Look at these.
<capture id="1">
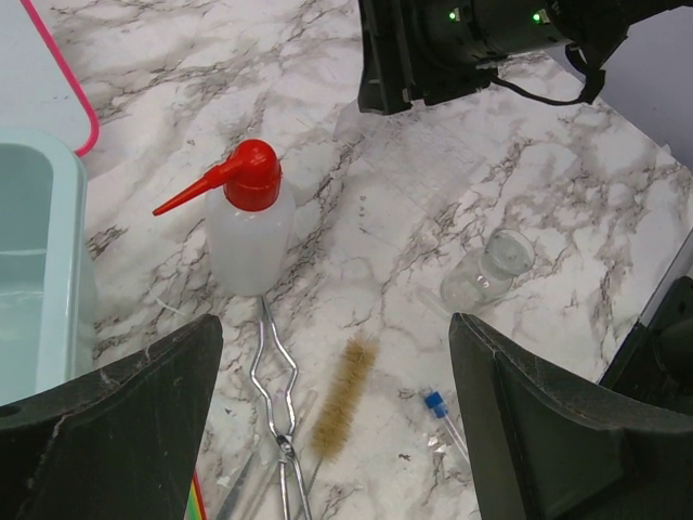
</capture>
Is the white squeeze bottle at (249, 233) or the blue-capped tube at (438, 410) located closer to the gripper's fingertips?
the white squeeze bottle
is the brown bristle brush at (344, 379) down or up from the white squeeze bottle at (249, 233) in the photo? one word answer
down
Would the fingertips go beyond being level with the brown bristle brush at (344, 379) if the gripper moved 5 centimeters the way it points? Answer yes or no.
no
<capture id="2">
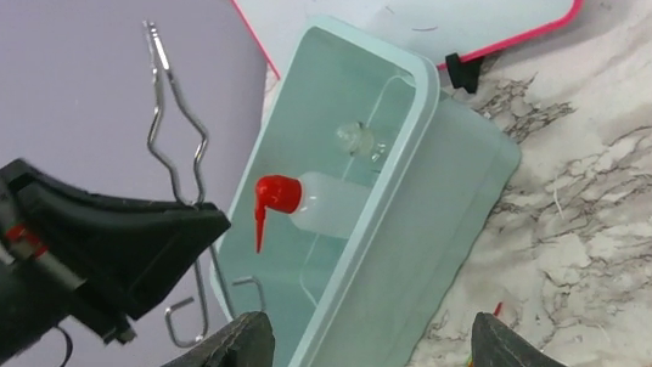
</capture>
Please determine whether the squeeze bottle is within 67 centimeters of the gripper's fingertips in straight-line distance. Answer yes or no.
yes
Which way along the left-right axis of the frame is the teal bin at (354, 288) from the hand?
left
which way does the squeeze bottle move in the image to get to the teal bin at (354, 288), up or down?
down
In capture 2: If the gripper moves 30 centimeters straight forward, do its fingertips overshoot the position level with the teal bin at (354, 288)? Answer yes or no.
yes
